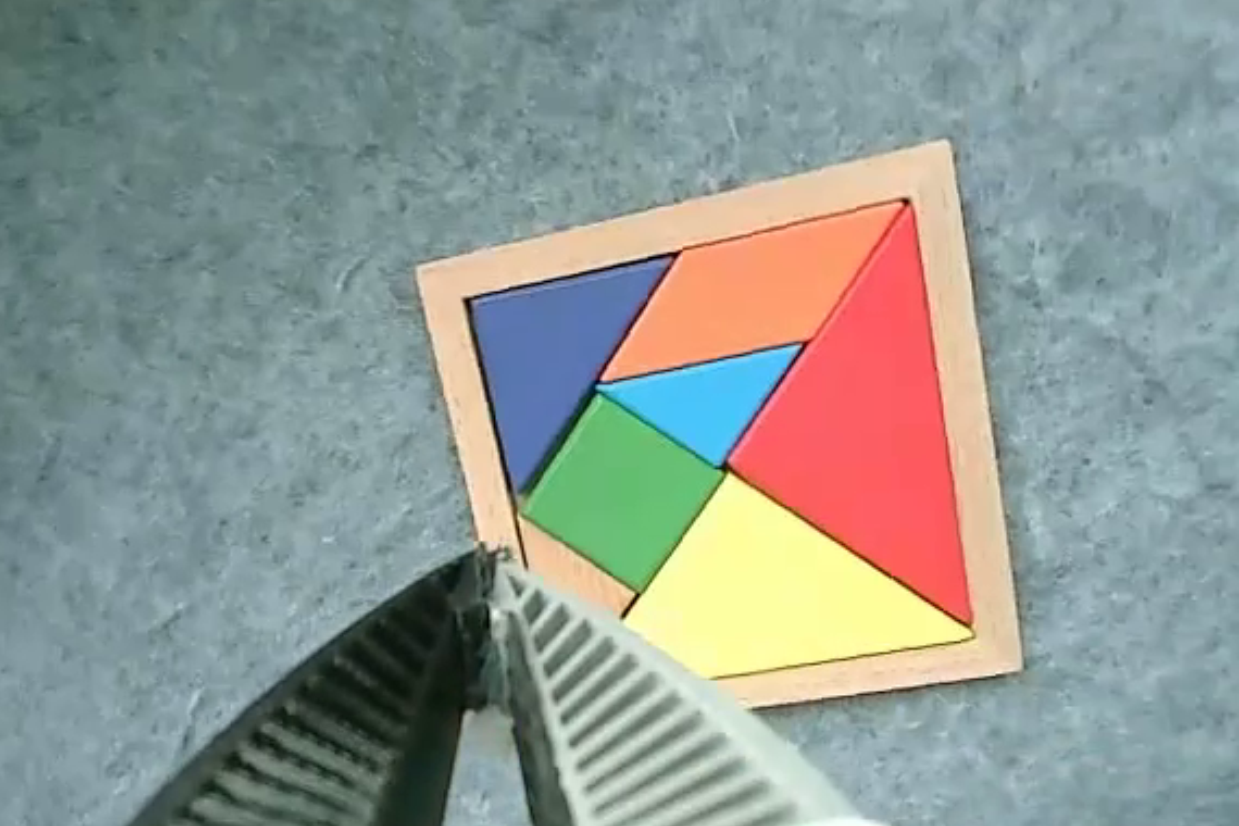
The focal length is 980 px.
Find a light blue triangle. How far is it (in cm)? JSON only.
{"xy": [718, 396], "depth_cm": 22.3}
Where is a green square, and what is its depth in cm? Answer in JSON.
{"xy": [624, 490], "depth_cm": 23.1}
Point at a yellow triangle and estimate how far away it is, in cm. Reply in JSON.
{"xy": [783, 592], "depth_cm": 23.1}
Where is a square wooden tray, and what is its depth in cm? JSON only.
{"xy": [451, 396], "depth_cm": 23.2}
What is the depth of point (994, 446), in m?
0.23
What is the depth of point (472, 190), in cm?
23.0
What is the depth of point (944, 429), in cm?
21.9
